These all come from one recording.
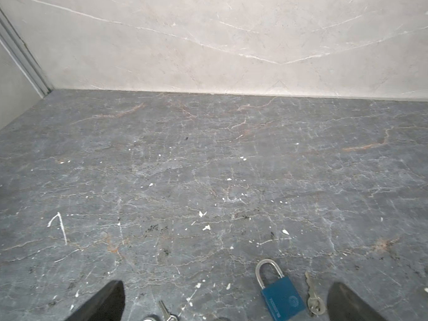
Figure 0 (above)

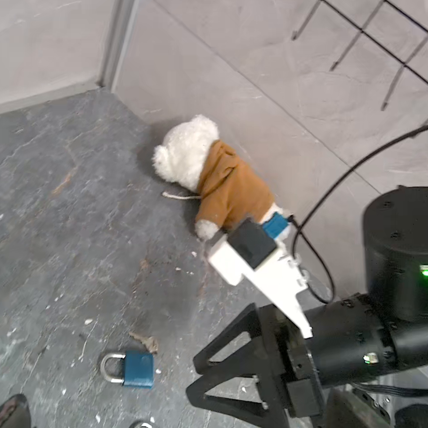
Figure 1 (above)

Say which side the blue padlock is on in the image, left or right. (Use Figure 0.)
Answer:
right
